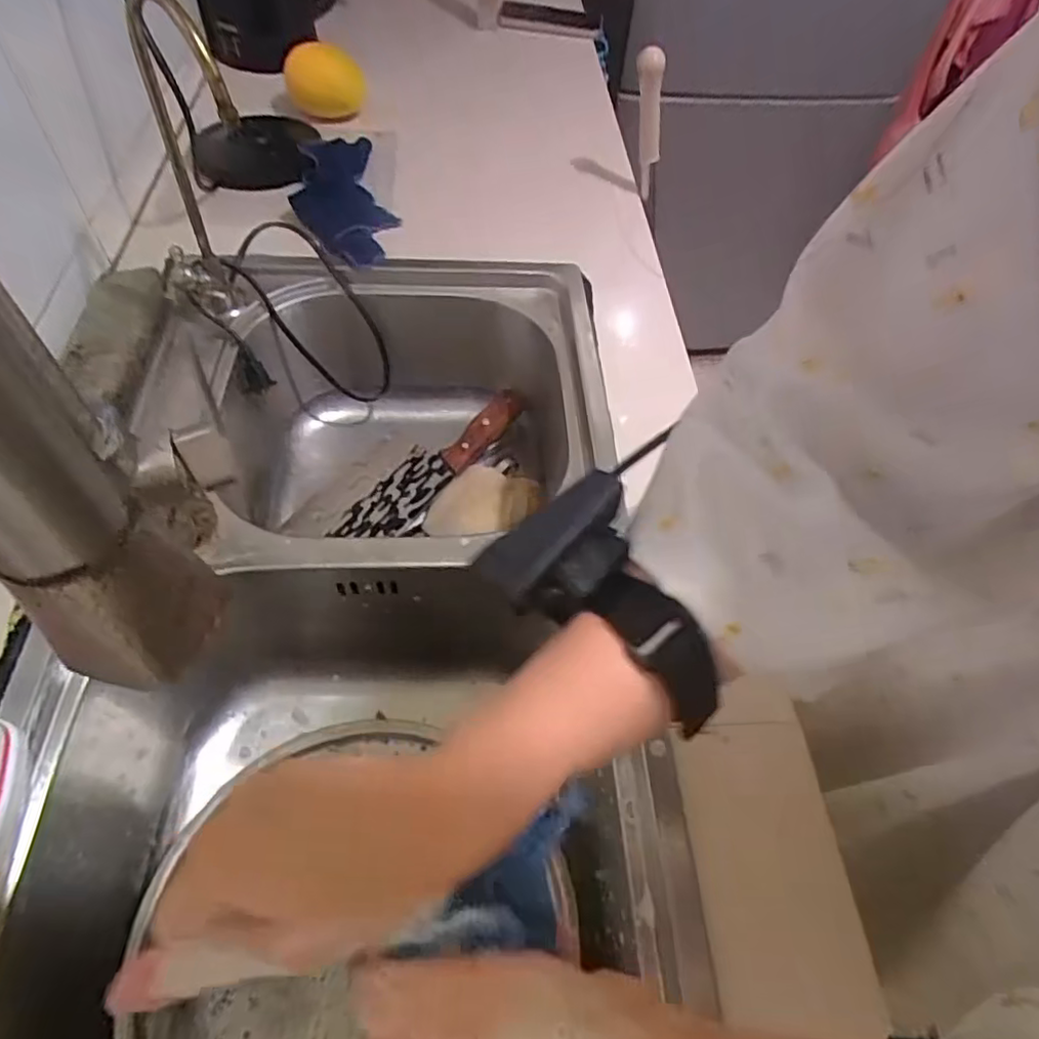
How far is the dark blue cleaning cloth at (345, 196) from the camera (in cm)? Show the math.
Endpoints: (359, 137), (359, 267)
Actual size ≈ 13.6 cm
Size in pixels = 267 − 137 = 130 px
Focal length ≈ 650 px
Depth = focal length × actual size ÷ size in pixels = 650 × 13.6 ÷ 130 = 68.0 cm
